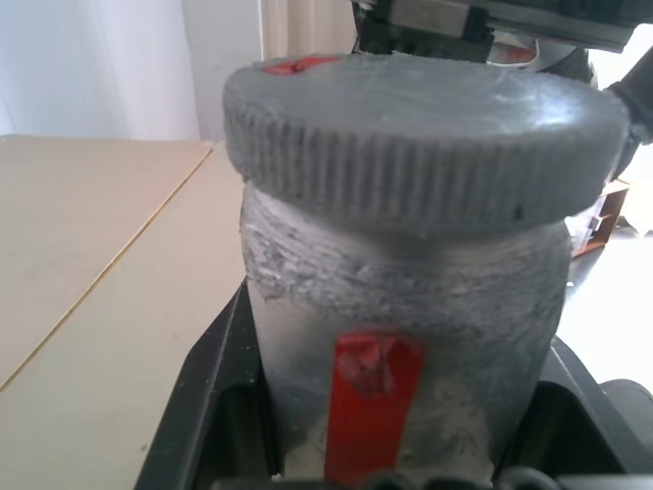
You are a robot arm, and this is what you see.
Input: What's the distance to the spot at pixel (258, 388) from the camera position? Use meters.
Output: Estimated at 0.061 m.
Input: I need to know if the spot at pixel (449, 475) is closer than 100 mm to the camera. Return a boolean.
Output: True
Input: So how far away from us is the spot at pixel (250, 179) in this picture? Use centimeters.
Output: I'd estimate 5.8 cm.
